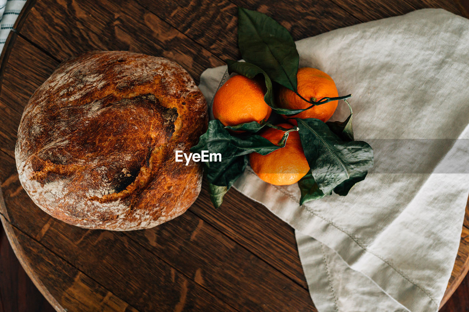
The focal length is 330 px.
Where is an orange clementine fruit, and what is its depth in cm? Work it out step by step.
Location: (310, 91)
Edges: (278, 103), (336, 88)
Span in pixels = sqrt((336 - 278)**2 + (103 - 88)**2) = 60 px
Actual span ~ 6.6 cm
Depth = focal length * actual span / span in pixels = 330 * 6.6 / 60 = 36.3 cm
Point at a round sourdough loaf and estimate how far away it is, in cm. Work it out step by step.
Location: (112, 141)
Edges: (23, 186), (202, 96)
Span in pixels = sqrt((202 - 23)**2 + (186 - 96)**2) = 200 px
Actual span ~ 21.5 cm
Depth = focal length * actual span / span in pixels = 330 * 21.5 / 200 = 35.5 cm
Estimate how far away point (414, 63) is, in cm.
42.1
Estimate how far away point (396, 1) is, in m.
0.450
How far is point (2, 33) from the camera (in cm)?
52.1
